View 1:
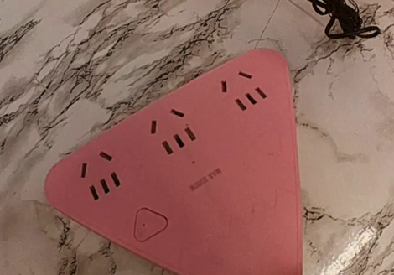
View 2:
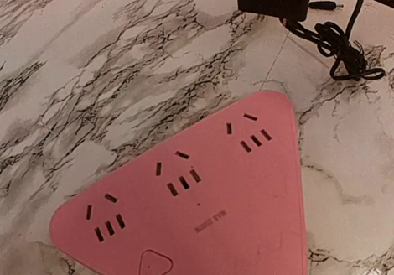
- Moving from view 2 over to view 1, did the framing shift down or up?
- down
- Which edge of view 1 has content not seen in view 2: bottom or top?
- bottom
